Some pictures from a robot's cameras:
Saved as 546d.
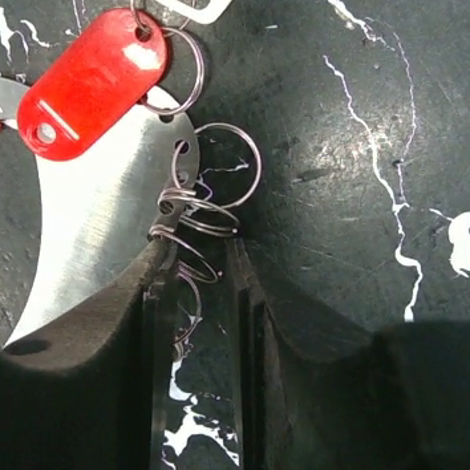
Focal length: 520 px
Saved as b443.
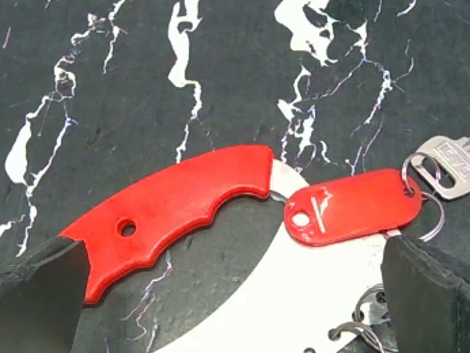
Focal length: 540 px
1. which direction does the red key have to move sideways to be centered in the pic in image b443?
left
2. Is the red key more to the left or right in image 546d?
left
